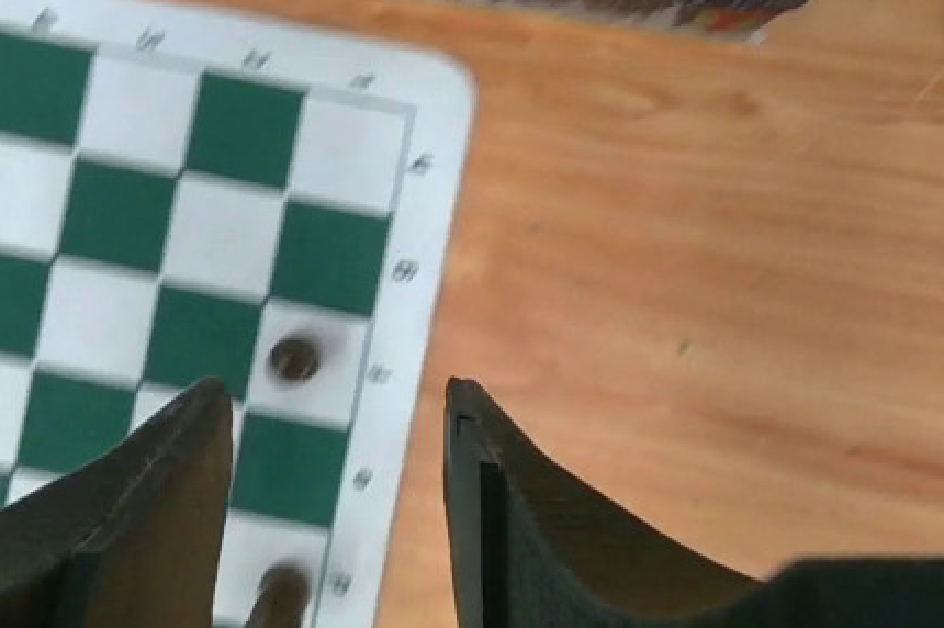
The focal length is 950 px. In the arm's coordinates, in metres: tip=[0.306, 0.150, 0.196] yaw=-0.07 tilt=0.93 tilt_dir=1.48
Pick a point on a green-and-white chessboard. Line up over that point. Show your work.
Green-and-white chessboard: pixel (36, 187)
Spot straight below the gripper: (345, 371)
Gap right in the picture: about -0.107 m
Gap up in the picture: about 0.063 m
Picture right, in the arm's axes = (cos(yaw), sin(yaw)) = (cos(-0.07), sin(-0.07)) = (0.998, -0.070)
Picture up, in the arm's axes = (-sin(yaw), cos(yaw)) = (0.070, 0.998)
Move = gap right * picture right + gap up * picture up = -0.107 * (0.998, -0.070) + 0.063 * (0.070, 0.998) = (-0.102, 0.070) m
New position = tip + move = (0.306, 0.150) + (-0.102, 0.070) = (0.204, 0.220) m
Length of the move = sqrt((-0.102)^2 + 0.070^2) = 0.124 m
Lined up before the move (within 0.02 m)? 0.124 >= 0.02, so no
